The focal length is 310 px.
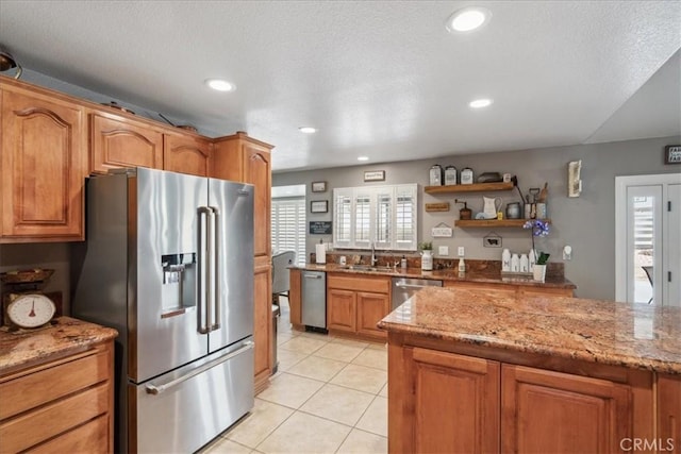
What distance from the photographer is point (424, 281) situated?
3602 millimetres

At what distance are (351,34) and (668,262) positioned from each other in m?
4.09

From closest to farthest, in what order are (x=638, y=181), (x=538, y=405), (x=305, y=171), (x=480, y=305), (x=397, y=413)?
1. (x=538, y=405)
2. (x=397, y=413)
3. (x=480, y=305)
4. (x=638, y=181)
5. (x=305, y=171)

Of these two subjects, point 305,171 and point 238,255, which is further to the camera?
point 305,171

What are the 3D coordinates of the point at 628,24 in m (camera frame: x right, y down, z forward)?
(1.30, -0.91, 1.42)

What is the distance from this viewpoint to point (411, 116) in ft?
8.62

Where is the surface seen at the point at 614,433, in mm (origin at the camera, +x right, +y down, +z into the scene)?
(1022, 770, 1172)

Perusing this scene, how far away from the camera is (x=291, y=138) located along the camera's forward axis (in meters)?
3.28

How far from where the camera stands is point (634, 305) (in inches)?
72.0

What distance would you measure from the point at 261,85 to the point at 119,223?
118 centimetres

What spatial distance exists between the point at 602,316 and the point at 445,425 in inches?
39.0

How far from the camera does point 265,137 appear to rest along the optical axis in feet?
10.7

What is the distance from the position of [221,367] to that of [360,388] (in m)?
1.27

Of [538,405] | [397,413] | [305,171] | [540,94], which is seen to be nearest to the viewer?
[538,405]

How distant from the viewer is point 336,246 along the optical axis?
4.78 meters

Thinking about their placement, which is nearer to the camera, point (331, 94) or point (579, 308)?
point (579, 308)

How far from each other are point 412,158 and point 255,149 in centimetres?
232

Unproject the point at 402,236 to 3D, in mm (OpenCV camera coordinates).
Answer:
(860, 132, 4340)

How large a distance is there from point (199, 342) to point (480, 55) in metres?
2.35

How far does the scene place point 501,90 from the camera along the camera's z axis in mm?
2127

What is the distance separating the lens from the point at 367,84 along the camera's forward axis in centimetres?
202

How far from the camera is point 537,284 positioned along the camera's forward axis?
10.5ft

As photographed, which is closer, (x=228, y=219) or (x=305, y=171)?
(x=228, y=219)
